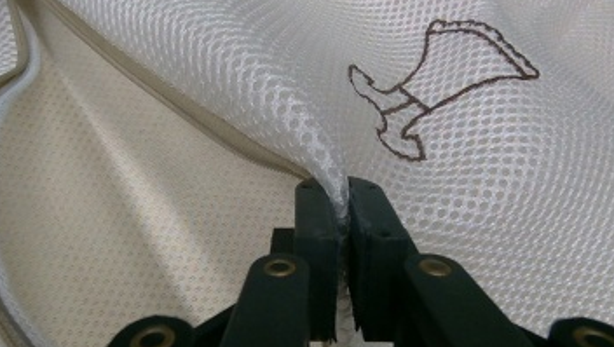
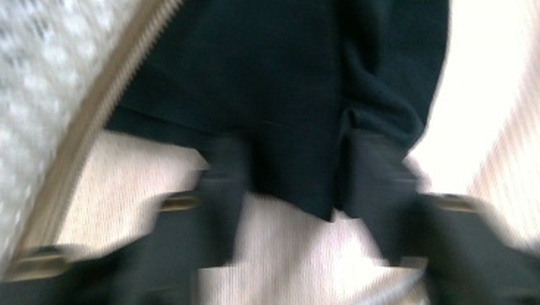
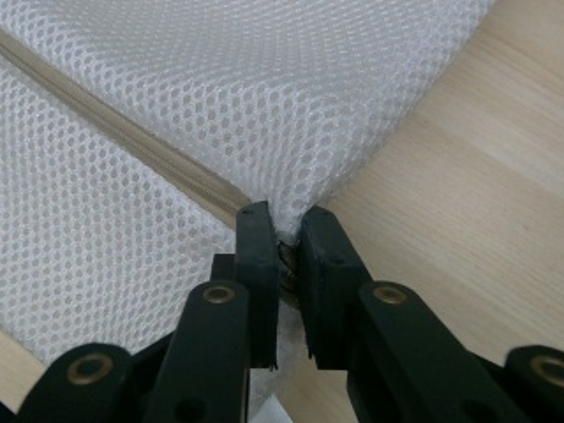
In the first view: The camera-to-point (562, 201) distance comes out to 17.1 cm.
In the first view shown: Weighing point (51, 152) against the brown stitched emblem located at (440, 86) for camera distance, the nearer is point (51, 152).
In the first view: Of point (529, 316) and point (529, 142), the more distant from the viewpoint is point (529, 142).
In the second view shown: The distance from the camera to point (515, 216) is 11.6 cm.
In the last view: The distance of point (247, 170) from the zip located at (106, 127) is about 6.8 cm.
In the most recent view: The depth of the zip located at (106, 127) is 14.2 cm.
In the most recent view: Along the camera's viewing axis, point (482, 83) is 16.9 cm out.
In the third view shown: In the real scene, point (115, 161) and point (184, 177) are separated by 3.1 cm, point to point.
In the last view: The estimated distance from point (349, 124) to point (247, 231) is 3.9 cm.
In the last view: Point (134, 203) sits 13.7 cm from the camera.
